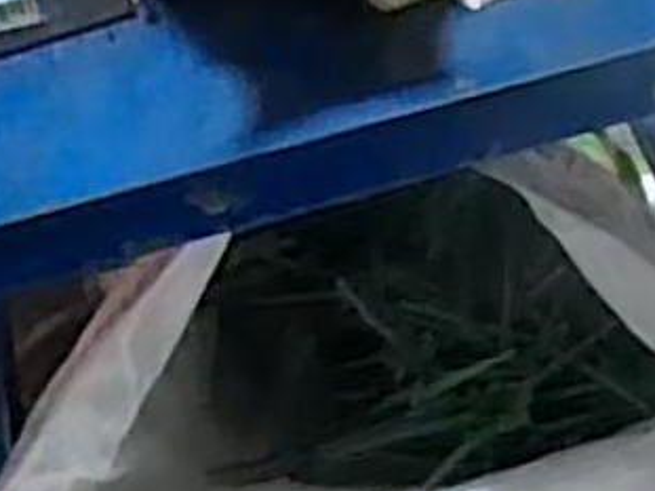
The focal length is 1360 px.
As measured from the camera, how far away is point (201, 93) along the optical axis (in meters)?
0.513

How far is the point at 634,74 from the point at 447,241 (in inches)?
22.72

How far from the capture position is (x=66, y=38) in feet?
1.752

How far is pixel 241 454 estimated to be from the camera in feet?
3.675

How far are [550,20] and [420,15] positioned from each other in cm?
5.2

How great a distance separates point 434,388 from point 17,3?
0.529 meters

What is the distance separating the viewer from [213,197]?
0.510m

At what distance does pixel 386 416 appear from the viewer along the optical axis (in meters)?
0.991

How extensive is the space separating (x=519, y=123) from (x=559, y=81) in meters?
0.022

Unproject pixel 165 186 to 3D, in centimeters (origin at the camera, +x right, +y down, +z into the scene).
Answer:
(-5.8, -2.2, 50.5)

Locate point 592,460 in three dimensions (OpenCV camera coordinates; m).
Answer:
(0.173, 0.140, 0.871)

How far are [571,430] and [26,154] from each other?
51.7cm

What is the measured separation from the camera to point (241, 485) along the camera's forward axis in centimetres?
106.5

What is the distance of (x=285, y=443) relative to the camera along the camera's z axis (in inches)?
43.87

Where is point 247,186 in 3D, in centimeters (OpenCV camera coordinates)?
(-2.9, -2.2, 51.4)

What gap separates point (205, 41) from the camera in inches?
21.01

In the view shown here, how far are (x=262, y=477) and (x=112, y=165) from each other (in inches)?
23.86

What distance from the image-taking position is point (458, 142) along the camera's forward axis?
1.714 feet
